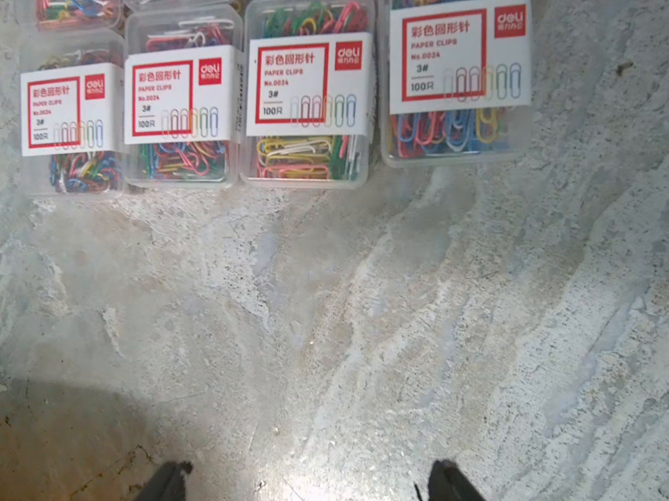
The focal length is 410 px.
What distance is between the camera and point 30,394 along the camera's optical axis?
8.19 inches

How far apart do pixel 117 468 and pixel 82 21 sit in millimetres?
204

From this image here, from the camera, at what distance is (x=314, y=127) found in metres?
0.157

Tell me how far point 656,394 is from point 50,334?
0.907 feet

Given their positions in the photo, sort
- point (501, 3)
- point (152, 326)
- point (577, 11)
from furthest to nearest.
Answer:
point (152, 326) > point (577, 11) > point (501, 3)

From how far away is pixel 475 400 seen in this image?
0.176 metres

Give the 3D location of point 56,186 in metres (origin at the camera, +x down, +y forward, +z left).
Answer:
(-0.029, 0.184, 0.133)

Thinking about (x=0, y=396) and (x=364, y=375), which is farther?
(x=0, y=396)

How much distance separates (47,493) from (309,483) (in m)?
0.146

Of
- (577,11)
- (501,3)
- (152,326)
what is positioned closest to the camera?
(501,3)

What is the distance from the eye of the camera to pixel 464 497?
84 millimetres

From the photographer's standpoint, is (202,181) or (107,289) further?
(107,289)

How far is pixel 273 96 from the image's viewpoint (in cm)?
15.9

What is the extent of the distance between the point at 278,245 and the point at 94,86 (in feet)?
0.338

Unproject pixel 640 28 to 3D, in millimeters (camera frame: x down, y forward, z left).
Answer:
(-77, 164, -113)

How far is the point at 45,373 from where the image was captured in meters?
0.206

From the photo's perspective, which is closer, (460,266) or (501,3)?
(501,3)

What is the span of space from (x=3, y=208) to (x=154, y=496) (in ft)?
0.675

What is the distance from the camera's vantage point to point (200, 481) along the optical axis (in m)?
0.194

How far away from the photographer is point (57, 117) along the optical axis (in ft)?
0.566

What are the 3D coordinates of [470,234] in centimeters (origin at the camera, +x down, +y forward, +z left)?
(-0.6, 17.5, -5.5)

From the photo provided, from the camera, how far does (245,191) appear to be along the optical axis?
188 mm

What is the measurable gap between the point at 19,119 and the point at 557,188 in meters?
0.263
